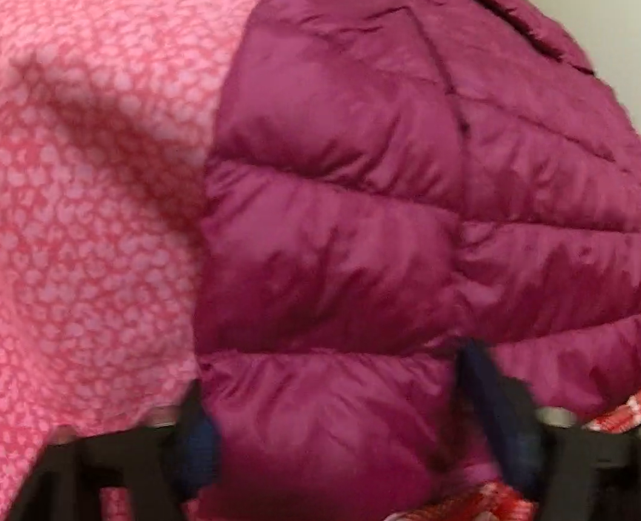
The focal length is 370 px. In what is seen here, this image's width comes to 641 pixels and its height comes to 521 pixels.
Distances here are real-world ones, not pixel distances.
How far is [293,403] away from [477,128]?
106mm

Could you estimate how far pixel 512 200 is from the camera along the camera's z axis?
11.7 centimetres

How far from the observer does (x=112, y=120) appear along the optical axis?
0.257 feet

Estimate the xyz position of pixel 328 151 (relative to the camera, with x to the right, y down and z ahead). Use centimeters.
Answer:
(0.2, -2.8, 9.3)

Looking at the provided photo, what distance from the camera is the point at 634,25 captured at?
0.786 m

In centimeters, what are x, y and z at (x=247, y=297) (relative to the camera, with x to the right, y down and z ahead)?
(-1.7, 0.9, 8.7)

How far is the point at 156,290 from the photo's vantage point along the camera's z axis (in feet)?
0.346

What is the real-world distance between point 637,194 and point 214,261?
0.766 ft

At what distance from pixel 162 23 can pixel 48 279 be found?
81 millimetres

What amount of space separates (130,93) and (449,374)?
120 mm

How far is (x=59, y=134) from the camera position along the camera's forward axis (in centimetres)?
7.5

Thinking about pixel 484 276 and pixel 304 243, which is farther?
pixel 484 276

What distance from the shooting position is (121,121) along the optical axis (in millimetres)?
79

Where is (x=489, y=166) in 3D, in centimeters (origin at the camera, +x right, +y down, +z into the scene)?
(5.7, -3.2, 11.3)

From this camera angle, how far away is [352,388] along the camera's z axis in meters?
0.093

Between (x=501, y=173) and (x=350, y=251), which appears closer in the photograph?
(x=350, y=251)

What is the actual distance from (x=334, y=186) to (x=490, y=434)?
3.03 inches

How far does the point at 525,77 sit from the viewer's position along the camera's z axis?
0.150 meters

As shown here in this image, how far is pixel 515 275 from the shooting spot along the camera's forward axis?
0.373ft

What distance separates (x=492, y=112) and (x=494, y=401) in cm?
10.3
